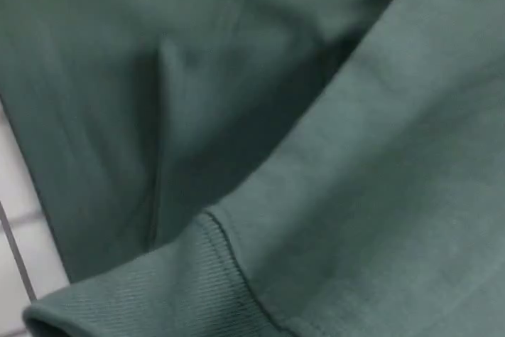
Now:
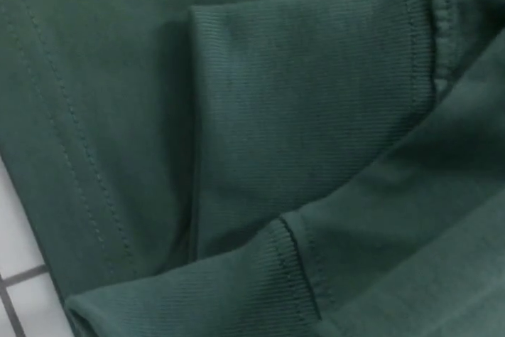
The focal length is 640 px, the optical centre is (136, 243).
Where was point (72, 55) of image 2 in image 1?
[66, 67]
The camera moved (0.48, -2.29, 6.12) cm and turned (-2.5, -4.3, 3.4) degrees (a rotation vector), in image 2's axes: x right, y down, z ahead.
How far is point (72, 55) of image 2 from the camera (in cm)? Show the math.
Same point in image 1: (66, 67)
Lens distortion: small
Without the rotation = (66, 67) rotated by (2.5, 4.3, -3.4) degrees = (102, 41)
Shift in x = 102 − 72 = 30 px
Pixels from centre = 102 − 136 = -34 px
Depth = (focal length × move right − pixels from centre × move ahead) ÷ shift = (640 × 0.48 − (-34) × 6.12) ÷ 30 = (307.2 − (-208.08)) ÷ 30 = 515.28 ÷ 30 = 17.2 cm
